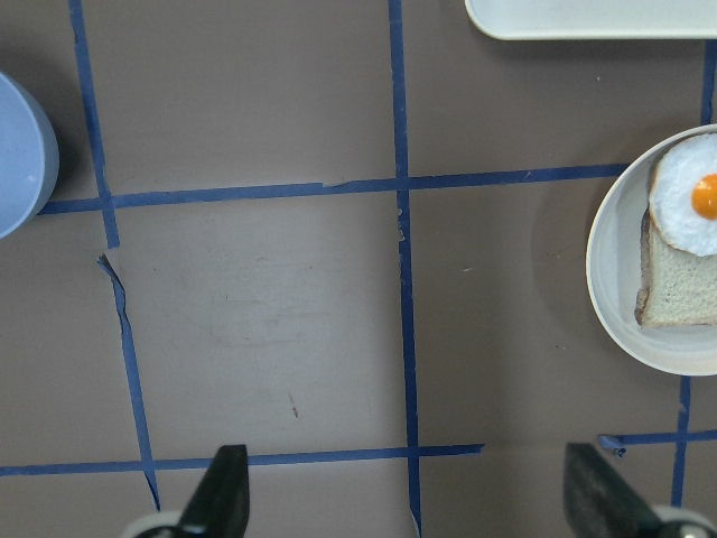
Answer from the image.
For alignment with the fried egg, how should the TCP move sideways and vertically in the tool frame?
Answer: Right by 228 mm; up by 92 mm
For alignment with the bread, how should the TCP move sideways and vertically in the tool frame?
Answer: Right by 239 mm; up by 12 mm
Measure how far the plate located at (676, 350) is from the gripper's fingertips.
Answer: 374 mm
What is the forward (approach-axis) distance from the jaw tips to the bread?
Answer: 260 mm
